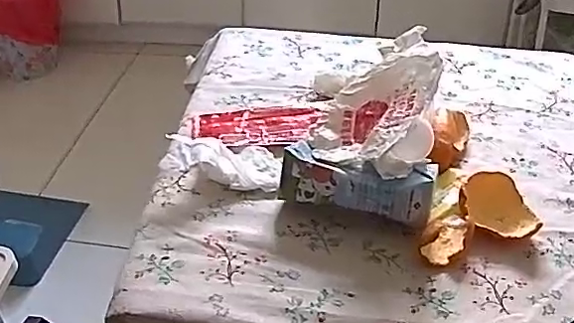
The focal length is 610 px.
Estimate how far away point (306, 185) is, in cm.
49.0
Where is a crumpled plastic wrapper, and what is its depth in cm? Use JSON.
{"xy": [390, 92], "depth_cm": 52.3}
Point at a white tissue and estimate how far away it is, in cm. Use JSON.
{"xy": [226, 162], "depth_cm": 52.7}
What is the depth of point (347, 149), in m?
0.507
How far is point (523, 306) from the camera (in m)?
0.422
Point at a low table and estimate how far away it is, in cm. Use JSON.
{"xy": [311, 291], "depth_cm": 43.2}
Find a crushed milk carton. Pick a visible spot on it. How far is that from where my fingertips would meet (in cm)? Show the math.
Where the fingertips would meet: at (304, 311), depth ≈ 13.1 cm
Crushed milk carton: at (360, 192), depth ≈ 47.4 cm
Forward = object depth - fingertip depth = 47.4 - 13.1 = 34.3 cm
Right of the fingertips ≈ 4.3 cm
Down from the fingertips ≈ -0.3 cm
Distance = √(forward² + right² + down²) = √(34.3² + 4.3² + (-0.3)²) = 34.6 cm
